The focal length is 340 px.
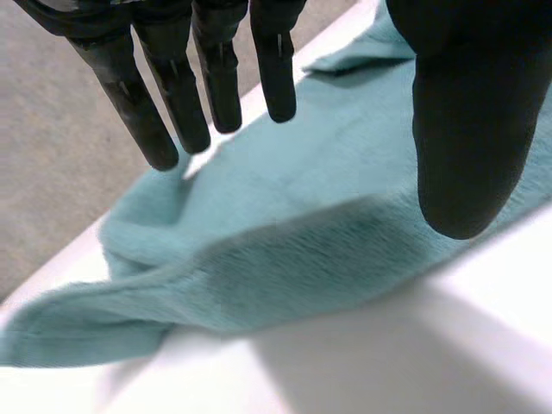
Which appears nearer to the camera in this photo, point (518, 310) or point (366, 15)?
point (518, 310)

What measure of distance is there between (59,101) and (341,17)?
62.1 cm

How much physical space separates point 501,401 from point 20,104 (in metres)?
0.726

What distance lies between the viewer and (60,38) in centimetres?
56.8

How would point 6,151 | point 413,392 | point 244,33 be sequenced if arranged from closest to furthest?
point 413,392, point 6,151, point 244,33

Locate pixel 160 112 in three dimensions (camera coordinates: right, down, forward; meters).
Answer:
(-0.230, -0.193, 0.670)

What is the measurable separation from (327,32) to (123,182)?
1.804 feet

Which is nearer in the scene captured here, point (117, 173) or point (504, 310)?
point (504, 310)

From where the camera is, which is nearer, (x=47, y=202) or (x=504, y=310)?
(x=504, y=310)

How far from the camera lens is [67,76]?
58.6 cm

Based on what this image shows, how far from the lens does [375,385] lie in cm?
15.8

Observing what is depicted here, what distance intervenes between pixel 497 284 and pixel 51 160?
0.692 meters

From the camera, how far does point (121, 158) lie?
2.163 ft

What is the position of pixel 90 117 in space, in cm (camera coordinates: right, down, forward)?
(-34.2, -17.0, 61.9)

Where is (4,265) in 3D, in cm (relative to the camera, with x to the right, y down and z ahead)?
(-50.2, 10.2, 61.9)

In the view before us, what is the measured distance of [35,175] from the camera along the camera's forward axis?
1.980 feet

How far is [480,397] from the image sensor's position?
13.6 centimetres

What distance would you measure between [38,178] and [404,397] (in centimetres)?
68.3

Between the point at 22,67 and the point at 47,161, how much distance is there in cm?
15.7

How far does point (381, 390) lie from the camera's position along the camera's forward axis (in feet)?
0.508

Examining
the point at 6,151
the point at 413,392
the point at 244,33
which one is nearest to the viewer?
the point at 413,392

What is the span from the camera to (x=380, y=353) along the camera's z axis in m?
0.168

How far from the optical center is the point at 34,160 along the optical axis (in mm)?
597
